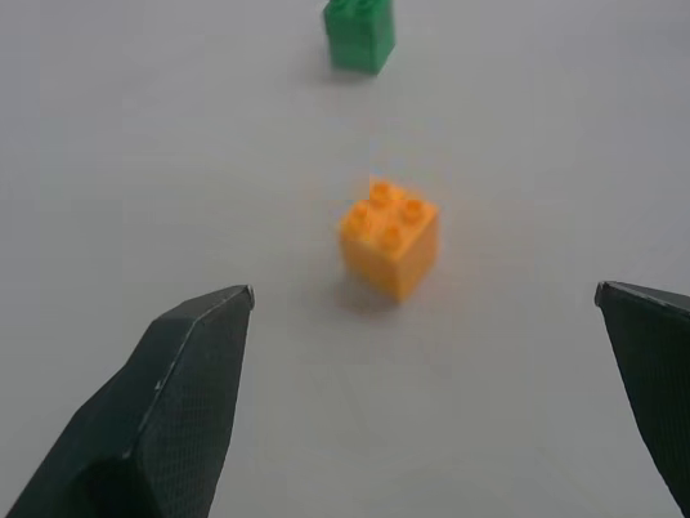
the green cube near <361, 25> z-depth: 0.27m
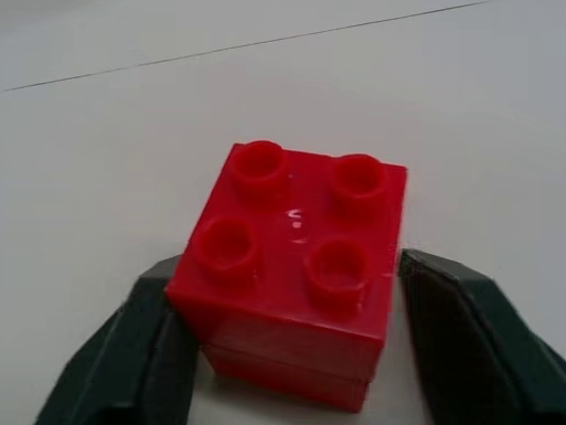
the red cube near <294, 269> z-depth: 0.07m
